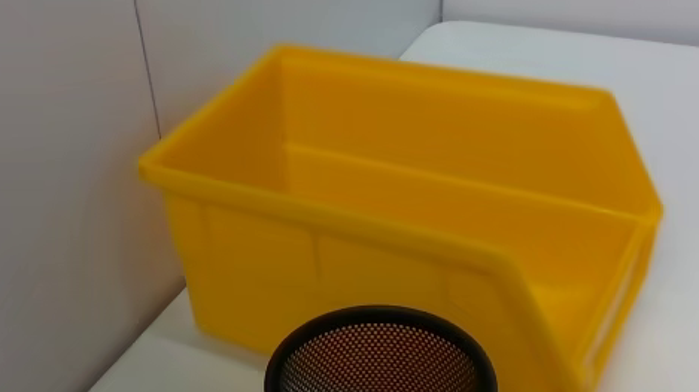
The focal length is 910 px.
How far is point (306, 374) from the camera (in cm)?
37.2
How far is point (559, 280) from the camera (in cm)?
49.8
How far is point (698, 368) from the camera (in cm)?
45.5
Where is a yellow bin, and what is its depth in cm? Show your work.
Pixel: (483, 201)
Opposite edges: (167, 137), (640, 286)
Apparent size = sqrt((640 - 167)**2 + (286 - 137)**2) = 496 px
True size ~ 24.9 cm
Depth = focal length * true size / apparent size = 910 * 24.9 / 496 = 45.7 cm
